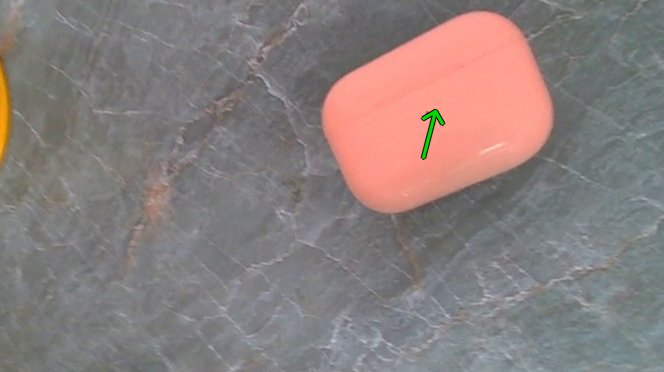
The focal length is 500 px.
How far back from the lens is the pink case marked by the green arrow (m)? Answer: roughly 0.135 metres
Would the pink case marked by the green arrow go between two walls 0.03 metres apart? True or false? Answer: false
